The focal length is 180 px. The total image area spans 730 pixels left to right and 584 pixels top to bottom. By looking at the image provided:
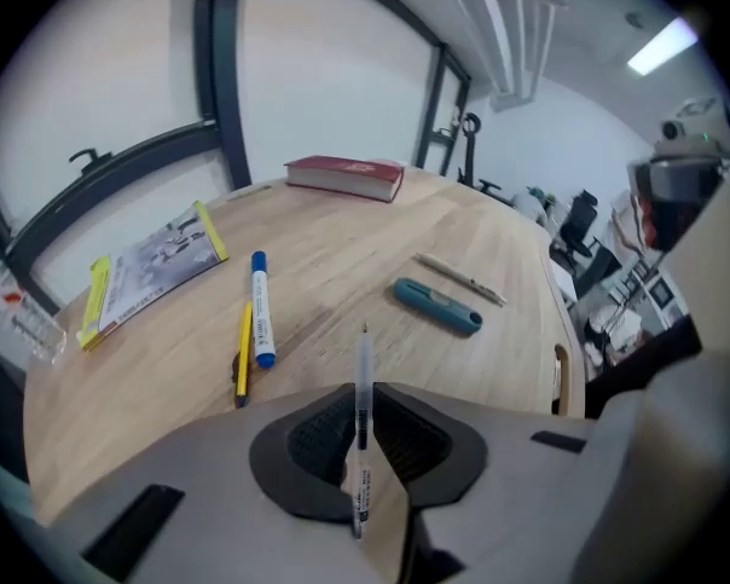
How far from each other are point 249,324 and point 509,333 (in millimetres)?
293

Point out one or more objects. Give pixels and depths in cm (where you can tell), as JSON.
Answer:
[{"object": "teal cutter", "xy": [436, 307], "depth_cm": 18.7}, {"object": "clear pen", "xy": [361, 350]}, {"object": "yellow pencil", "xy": [243, 350], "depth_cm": 13.4}]

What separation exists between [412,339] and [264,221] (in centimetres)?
30.4

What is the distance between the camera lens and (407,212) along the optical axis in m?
0.36

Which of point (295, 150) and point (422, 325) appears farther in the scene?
point (295, 150)

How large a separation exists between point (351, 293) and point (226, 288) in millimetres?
150

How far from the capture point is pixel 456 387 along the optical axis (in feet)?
0.48

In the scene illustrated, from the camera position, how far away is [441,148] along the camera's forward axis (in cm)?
189.0

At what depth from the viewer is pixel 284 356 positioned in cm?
14.8

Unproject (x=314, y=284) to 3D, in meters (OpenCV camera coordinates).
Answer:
(-0.058, -0.008, 0.205)

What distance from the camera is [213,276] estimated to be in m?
0.20

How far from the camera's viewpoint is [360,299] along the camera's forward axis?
0.20m

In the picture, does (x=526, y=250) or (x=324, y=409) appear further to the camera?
(x=526, y=250)

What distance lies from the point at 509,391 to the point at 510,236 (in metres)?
0.41

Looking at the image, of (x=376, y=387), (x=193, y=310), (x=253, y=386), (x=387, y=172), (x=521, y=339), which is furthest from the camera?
(x=387, y=172)

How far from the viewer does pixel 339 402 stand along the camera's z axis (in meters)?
0.09

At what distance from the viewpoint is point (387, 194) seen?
374 mm

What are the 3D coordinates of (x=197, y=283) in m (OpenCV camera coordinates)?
(-0.213, -0.011, 0.183)
